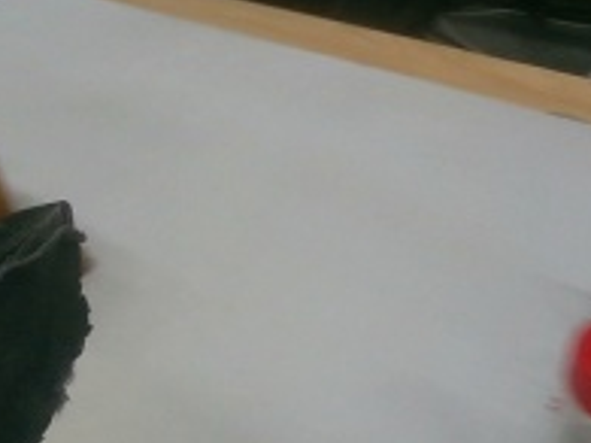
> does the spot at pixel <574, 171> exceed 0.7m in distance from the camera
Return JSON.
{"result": false}
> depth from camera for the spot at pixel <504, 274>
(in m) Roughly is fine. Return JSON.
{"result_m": 0.32}
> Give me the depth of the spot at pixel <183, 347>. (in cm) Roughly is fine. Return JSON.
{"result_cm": 30}
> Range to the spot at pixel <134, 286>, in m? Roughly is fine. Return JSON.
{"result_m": 0.34}
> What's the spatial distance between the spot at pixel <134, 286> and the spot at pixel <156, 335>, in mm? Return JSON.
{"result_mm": 36}
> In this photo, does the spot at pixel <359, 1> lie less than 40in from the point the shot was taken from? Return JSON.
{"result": false}
